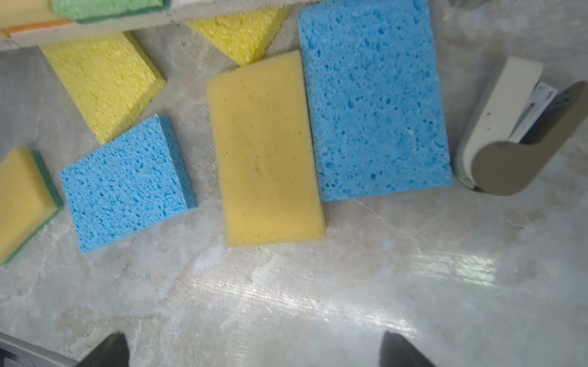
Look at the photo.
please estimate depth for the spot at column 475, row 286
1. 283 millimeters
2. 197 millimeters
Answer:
2.
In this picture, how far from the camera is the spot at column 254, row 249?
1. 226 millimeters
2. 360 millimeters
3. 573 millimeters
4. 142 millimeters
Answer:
1.
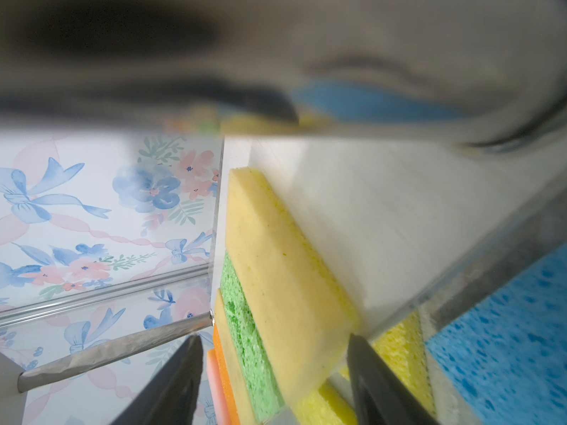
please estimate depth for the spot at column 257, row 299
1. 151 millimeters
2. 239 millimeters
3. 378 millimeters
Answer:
1.
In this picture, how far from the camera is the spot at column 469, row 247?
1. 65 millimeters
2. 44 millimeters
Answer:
1.
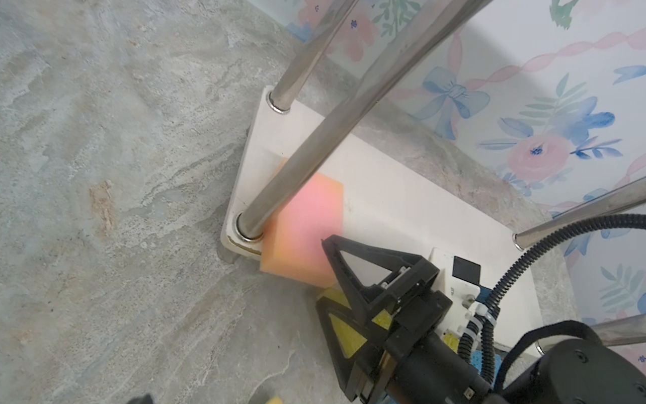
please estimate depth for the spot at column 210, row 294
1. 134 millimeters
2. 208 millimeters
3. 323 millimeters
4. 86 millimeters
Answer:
3.
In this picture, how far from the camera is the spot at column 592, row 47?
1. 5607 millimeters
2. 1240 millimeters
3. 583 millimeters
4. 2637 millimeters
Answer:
3.
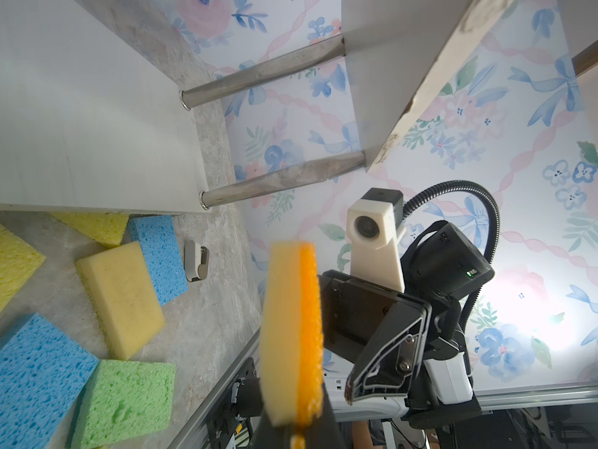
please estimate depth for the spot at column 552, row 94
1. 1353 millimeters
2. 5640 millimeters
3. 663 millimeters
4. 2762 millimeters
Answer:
3.
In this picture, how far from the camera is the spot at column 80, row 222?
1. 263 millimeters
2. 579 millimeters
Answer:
1.
